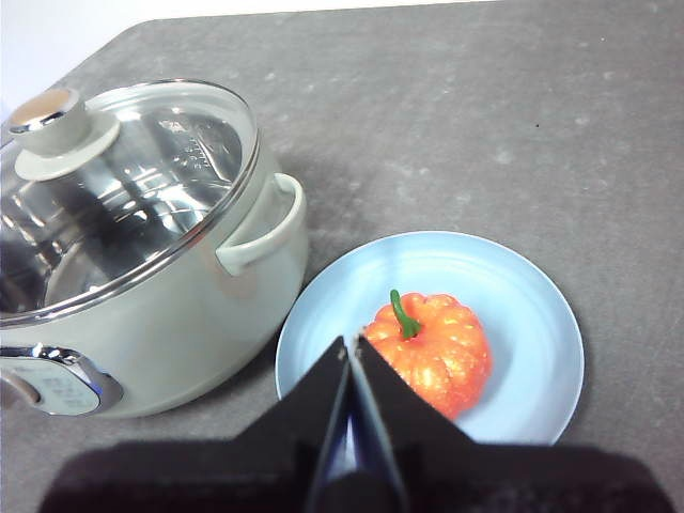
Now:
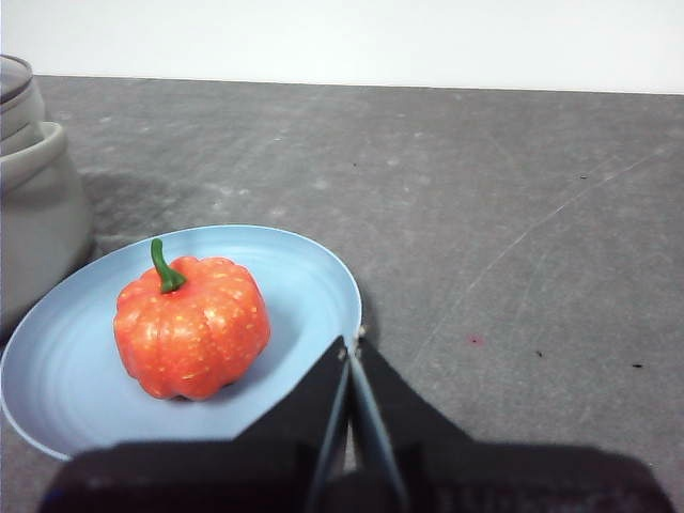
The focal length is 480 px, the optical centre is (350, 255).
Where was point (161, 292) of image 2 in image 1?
[403, 338]
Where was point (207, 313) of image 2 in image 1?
[448, 364]
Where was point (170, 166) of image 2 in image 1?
[345, 138]
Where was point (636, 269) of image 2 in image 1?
out of view
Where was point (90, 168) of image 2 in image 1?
[273, 144]
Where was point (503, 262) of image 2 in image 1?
out of view
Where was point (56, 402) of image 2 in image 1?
hidden
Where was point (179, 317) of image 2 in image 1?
[426, 371]
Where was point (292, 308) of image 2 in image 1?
[500, 323]
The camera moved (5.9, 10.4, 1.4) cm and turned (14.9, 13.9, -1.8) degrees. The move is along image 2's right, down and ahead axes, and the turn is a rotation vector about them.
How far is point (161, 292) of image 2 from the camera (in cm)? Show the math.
Match in image 1: (403, 338)
Lens distortion: small
With the camera's turn undone = (403, 338) rotated by (-14.9, -13.9, 1.8) degrees = (280, 477)
Parallax in y = 477 - 292 = 185 px
Pixels from centre = 477 - 255 = 222 px
Depth = (focal length * move down - pixels from centre * move ahead) / parallax = (480 * 10.4 - 222 * 1.4) / 185 = (4992 - 310.8) / 185 = 4681.2 / 185 = 25.3 cm
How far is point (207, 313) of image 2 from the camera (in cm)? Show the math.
Match in image 1: (448, 364)
Lens distortion: small
With the camera's turn undone = (448, 364) rotated by (-14.9, -13.9, 1.8) degrees = (328, 505)
Parallax in y = 505 - 313 = 192 px
Pixels from centre = 505 - 255 = 250 px
Depth = (focal length * move down - pixels from centre * move ahead) / parallax = (480 * 10.4 - 250 * 1.4) / 192 = (4992 - 350) / 192 = 4642 / 192 = 24.2 cm
